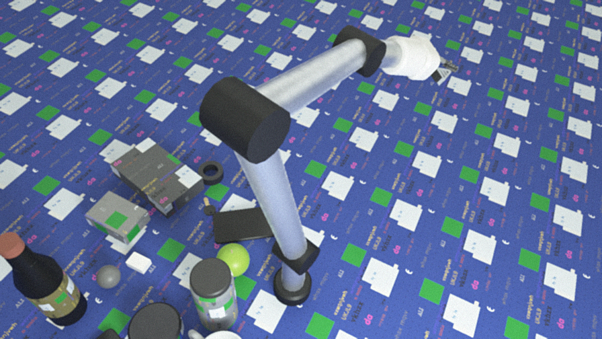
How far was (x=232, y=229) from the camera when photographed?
2.822 feet

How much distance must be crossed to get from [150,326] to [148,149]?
37.9 cm

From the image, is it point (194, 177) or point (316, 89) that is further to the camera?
point (194, 177)

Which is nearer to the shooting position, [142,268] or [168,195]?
[142,268]

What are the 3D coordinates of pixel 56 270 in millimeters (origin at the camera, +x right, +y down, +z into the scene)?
(-360, 148, 648)

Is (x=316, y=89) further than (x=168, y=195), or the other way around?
(x=168, y=195)

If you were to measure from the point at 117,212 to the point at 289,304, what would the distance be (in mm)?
370

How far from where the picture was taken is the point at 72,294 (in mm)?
701

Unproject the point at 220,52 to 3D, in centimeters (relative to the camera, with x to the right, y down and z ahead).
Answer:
(-22.3, -32.3, 121.4)

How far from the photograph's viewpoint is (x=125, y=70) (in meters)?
1.142

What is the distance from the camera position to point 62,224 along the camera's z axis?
2.801 ft

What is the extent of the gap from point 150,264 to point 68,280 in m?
0.147

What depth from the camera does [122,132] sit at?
1.009 meters

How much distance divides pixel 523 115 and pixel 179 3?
3.395 feet

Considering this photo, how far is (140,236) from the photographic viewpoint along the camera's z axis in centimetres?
84.7

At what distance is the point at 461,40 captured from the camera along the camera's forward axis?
4.321 ft

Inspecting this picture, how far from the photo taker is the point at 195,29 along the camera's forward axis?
127.3 cm
